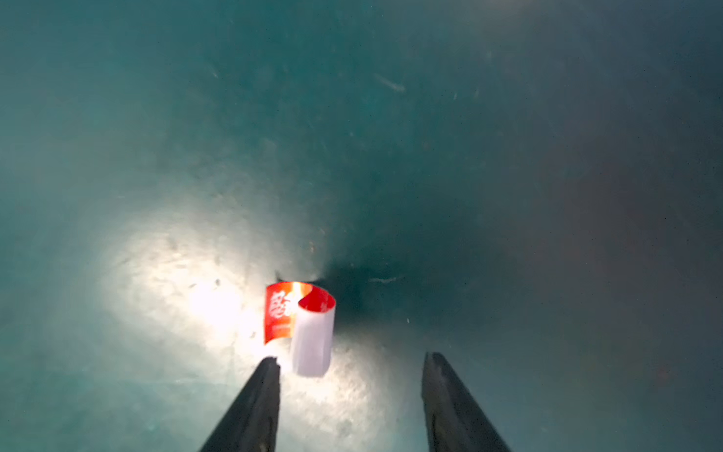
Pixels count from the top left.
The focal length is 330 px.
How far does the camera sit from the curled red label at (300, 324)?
4.6 in

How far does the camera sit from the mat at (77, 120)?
4.6 in

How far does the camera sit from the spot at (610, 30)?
4.9 in

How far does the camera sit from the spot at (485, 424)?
2.9 in

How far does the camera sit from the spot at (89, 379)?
5.1 in

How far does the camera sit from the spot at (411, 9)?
4.6 in

